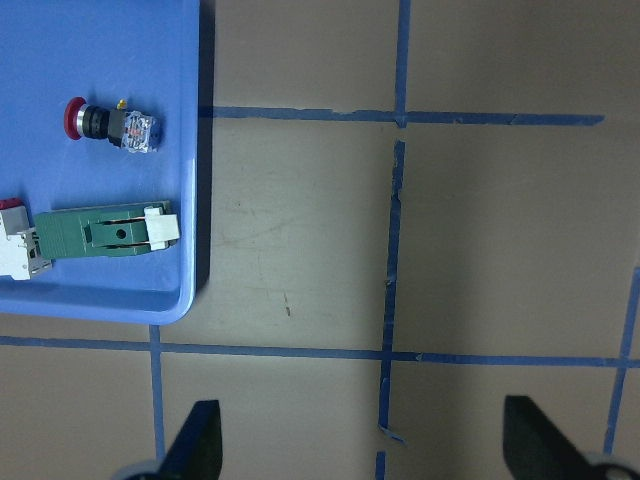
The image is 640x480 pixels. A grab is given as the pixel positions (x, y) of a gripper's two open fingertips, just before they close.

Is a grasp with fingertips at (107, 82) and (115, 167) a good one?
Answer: Yes

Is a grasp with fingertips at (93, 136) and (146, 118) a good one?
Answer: No

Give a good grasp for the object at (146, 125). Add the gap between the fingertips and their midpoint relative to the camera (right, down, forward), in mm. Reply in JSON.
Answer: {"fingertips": [[116, 156], [123, 98]], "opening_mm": 53, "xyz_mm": [-188, -106, 429]}

